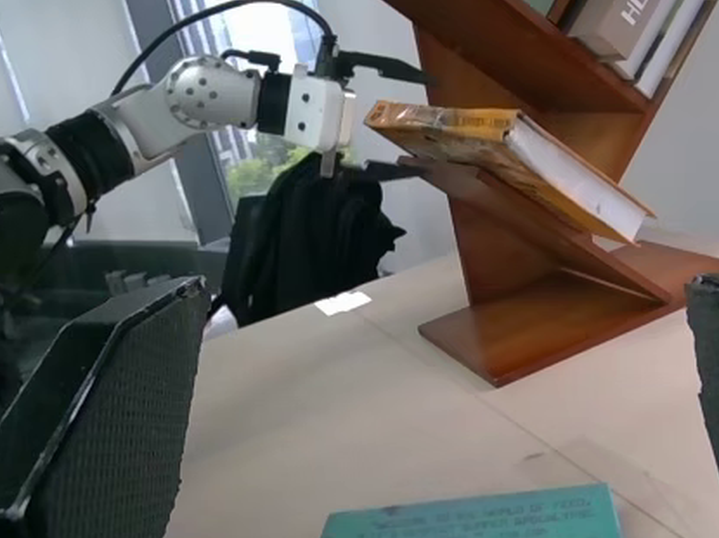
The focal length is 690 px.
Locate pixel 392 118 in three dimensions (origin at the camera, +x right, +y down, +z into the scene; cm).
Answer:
(2.7, -11.8, 52.6)

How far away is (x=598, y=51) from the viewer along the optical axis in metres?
0.49

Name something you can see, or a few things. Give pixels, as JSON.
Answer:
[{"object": "shelf", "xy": [531, 256]}]

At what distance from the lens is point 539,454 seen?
0.43 metres

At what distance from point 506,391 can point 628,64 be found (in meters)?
0.27

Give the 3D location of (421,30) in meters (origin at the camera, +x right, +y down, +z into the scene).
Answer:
(0.056, -0.213, 0.591)

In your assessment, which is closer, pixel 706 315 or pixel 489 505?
pixel 706 315

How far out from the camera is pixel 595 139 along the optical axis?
1.868ft

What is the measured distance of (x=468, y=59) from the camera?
60.0 centimetres

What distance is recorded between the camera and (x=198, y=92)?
1.624ft

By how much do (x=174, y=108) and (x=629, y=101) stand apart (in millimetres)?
356

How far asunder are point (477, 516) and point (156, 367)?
302 millimetres

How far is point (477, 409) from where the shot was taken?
0.50 m

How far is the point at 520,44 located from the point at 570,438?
0.30 metres

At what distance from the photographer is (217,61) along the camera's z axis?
504 millimetres

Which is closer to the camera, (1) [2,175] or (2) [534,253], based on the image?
(1) [2,175]

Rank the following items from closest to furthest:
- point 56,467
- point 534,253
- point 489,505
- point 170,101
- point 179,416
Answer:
point 56,467, point 179,416, point 489,505, point 170,101, point 534,253

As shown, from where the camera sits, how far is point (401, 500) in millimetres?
422
